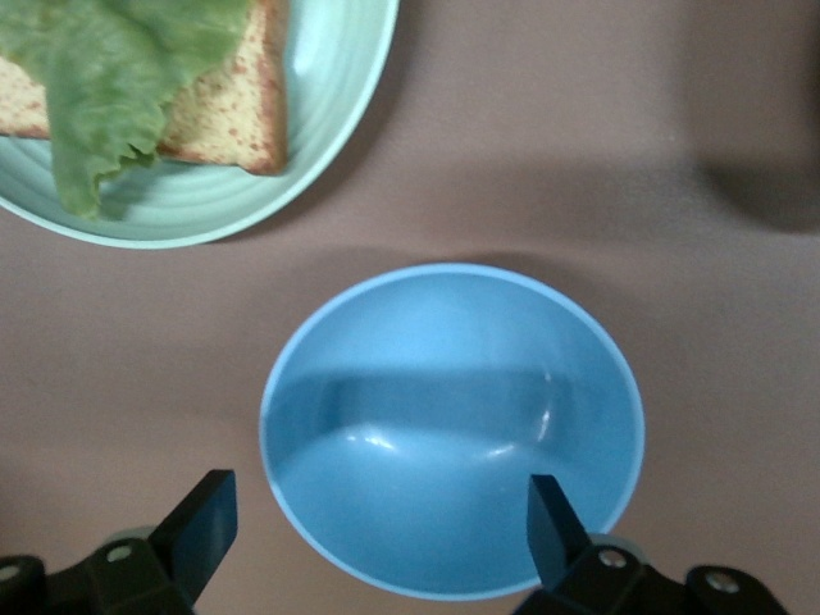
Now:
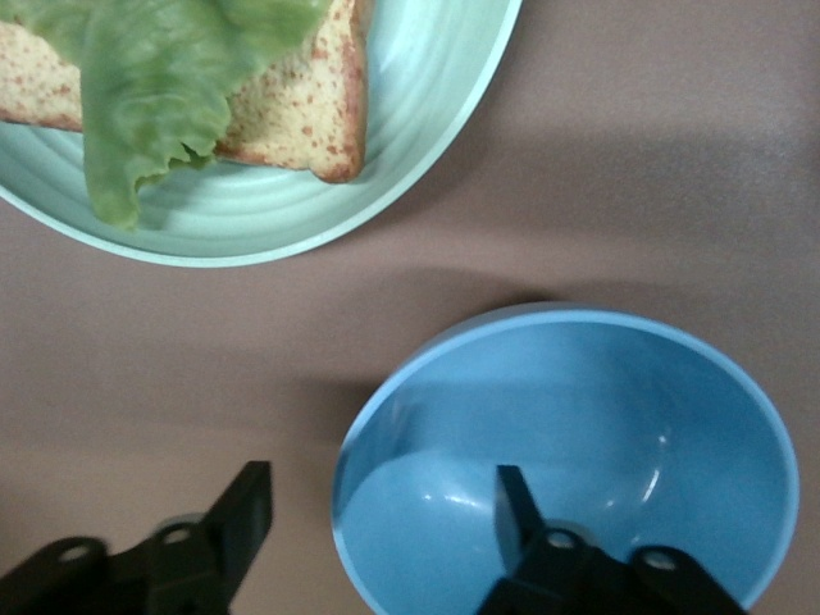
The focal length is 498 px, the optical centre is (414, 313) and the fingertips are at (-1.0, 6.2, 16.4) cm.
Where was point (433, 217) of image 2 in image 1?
[350, 201]
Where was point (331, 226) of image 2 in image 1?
[256, 210]
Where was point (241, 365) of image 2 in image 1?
[196, 341]
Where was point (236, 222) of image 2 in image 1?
[185, 212]
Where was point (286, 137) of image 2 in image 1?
[217, 138]
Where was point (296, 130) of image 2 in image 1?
[225, 131]
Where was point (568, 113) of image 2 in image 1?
[457, 112]
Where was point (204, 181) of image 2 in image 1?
[158, 179]
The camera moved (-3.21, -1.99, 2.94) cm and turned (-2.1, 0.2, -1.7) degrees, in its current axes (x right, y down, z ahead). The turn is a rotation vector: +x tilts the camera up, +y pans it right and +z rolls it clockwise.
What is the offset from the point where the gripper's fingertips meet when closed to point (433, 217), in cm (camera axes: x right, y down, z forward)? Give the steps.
In image 1: (350, 201)
Lens distortion: small
Without the rotation = (350, 201) rotated by (2.1, -0.2, 1.7) degrees = (351, 180)
Shift in x = 351 − 433 = -82 px
Pixels from centre = 351 − 414 = -63 px
Depth = (focal length × move right − pixels from centre × move ahead) / shift = (498 × (-3.21) − (-63) × 2.94) / (-82) = (-1598.58 − (-185.22)) / (-82) = -1413.36 / (-82) = 17.2 cm
Right of the camera = (x − centre x) × depth / focal length = (433 − 414) × 17.2 / 498 = 0.7 cm
Down from the camera = (y − centre y) × depth / focal length = (217 − 313) × 17.2 / 498 = -3.3 cm
Offset = (right, down, depth) − fingertips = (0.7, -3.3, 17.2) − (-1.0, 6.2, 16.4) = (1.7, -9.5, 0.8) cm
If I closed now, would that point be between the fingertips? no
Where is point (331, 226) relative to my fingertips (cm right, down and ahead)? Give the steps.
In image 1: (256, 210)
Lens distortion: small
Without the rotation = (256, 210) rotated by (2.1, -0.2, 1.7) degrees = (256, 186)
Shift in x = 256 − 331 = -75 px
Pixels from centre = 256 − 414 = -158 px
Depth = (focal length × move right − pixels from centre × move ahead) / shift = (498 × (-3.21) − (-158) × 2.94) / (-75) = (-1598.58 − (-464.52)) / (-75) = -1134.06 / (-75) = 15.1 cm
Right of the camera = (x − centre x) × depth / focal length = (331 − 414) × 15.1 / 498 = -2.5 cm
Down from the camera = (y − centre y) × depth / focal length = (226 − 313) × 15.1 / 498 = -2.6 cm
Offset = (right, down, depth) − fingertips = (-2.5, -2.6, 15.1) − (-1.0, 6.2, 16.4) = (-1.5, -8.8, -1.3) cm
If I closed now, would that point be between the fingertips? no
